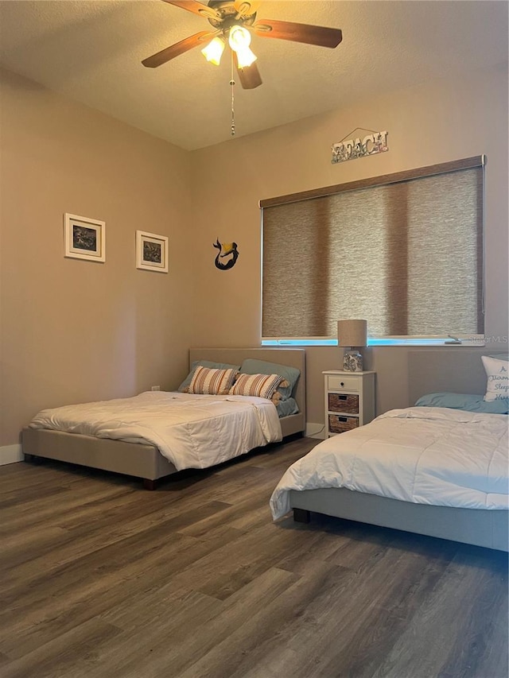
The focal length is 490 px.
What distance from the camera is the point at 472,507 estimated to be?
2.08 metres

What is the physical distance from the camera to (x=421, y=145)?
14.0 ft

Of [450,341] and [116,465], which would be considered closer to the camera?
[116,465]

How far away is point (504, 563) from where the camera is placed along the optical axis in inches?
82.8

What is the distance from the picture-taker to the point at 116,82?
4156 millimetres

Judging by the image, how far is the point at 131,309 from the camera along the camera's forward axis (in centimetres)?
499

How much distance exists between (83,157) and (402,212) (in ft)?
9.69

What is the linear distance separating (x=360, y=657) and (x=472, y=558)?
3.02 feet

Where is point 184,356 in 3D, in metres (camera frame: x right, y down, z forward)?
(-0.80, 0.20, 5.65)

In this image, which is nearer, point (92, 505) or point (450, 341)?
point (92, 505)

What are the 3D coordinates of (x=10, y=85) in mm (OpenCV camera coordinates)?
(-1978, -2058, 3992)

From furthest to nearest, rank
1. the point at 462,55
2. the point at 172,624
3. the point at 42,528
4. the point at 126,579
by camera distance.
the point at 462,55
the point at 42,528
the point at 126,579
the point at 172,624

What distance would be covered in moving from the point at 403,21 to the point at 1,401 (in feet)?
13.3

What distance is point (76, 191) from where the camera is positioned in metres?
4.48

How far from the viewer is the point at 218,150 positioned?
5551mm

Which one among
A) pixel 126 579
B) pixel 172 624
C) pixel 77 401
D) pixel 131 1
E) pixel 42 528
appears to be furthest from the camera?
pixel 77 401

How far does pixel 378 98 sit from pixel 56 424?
3940mm

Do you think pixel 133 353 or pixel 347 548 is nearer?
pixel 347 548

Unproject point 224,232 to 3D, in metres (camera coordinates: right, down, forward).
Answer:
(-0.33, -1.19, 5.50)

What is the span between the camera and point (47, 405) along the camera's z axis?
421 centimetres

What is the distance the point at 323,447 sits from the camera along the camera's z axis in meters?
2.56

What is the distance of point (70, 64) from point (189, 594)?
12.9 ft

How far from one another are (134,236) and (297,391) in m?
2.29
